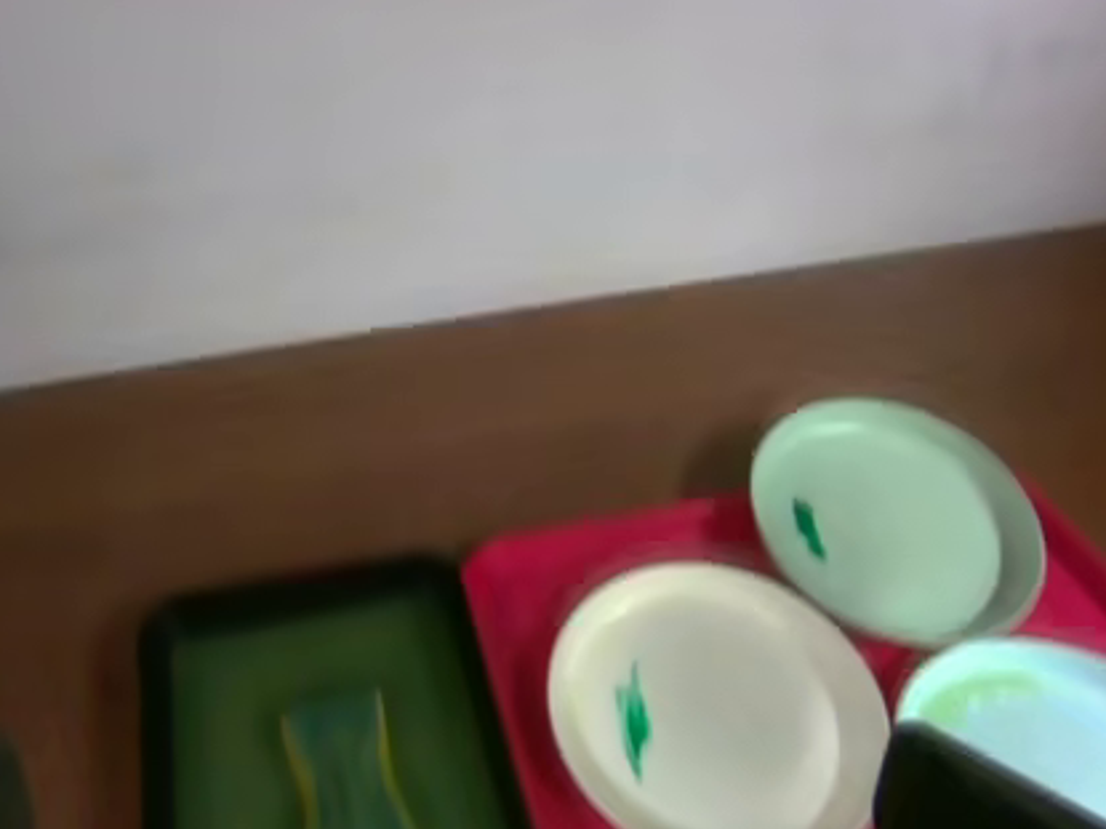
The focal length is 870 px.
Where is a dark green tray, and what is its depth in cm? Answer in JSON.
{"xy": [262, 643], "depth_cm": 52.0}
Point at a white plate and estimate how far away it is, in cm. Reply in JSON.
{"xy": [736, 771], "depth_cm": 47.0}
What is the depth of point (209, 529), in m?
0.59
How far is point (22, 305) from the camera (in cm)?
63.5
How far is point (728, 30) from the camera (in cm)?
61.5
